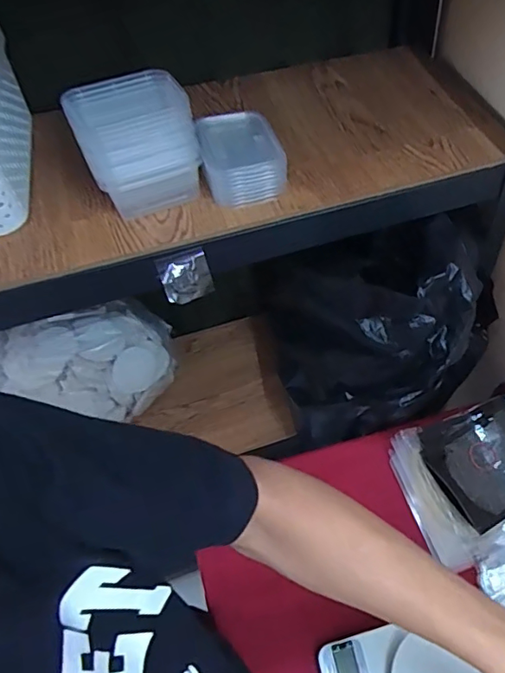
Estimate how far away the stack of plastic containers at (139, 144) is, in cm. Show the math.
Opposite edges: (116, 77), (155, 212)
True size ≈ 14.5 cm
Size in pixels = √((155 - 116)² + (212 - 77)²) = 141 px
Focal length ≈ 520 px
Depth = focal length · true size / size in pixels = 520 · 14.5 / 141 = 53.5 cm
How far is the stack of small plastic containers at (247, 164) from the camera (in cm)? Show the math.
Opposite edges: (241, 111), (241, 206)
True size ≈ 10.5 cm
Size in pixels = 206 - 111 = 95 px
Depth = focal length · true size / size in pixels = 520 · 10.5 / 95 = 57.5 cm
